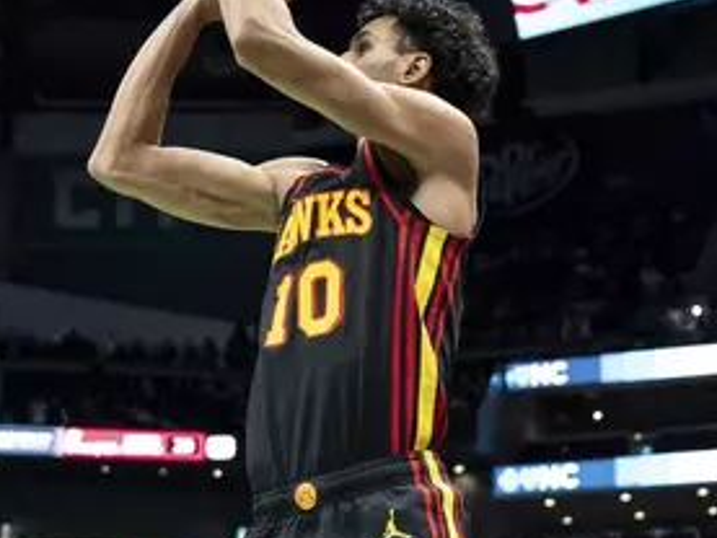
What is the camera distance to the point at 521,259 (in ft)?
115

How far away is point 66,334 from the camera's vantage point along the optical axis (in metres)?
34.1

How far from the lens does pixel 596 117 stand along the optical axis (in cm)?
3508

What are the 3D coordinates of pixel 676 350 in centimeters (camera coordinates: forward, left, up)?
(3040, -524, -135)

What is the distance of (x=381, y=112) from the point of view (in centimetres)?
374

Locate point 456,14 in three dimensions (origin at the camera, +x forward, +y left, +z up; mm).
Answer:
(4174, -225, 586)

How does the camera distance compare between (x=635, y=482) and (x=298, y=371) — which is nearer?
(x=298, y=371)

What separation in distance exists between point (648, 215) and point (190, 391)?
935 centimetres

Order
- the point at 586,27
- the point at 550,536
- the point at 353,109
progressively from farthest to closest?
the point at 550,536, the point at 586,27, the point at 353,109

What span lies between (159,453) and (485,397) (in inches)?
229

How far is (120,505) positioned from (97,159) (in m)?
28.9

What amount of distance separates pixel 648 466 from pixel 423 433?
27101 mm

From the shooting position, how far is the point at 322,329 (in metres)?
3.77

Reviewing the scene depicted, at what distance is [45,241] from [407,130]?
3265cm

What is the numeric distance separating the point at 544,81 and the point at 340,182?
2994 centimetres

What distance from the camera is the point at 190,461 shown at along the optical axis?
30585 millimetres

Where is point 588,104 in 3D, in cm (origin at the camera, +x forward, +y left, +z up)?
(3415, -428, 307)

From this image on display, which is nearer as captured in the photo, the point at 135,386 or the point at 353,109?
the point at 353,109

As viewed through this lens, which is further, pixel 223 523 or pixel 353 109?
pixel 223 523

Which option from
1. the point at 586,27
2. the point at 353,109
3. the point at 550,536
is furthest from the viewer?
the point at 550,536

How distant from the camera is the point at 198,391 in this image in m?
32.3

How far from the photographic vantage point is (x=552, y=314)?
33051 millimetres

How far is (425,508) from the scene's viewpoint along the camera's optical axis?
11.8 feet
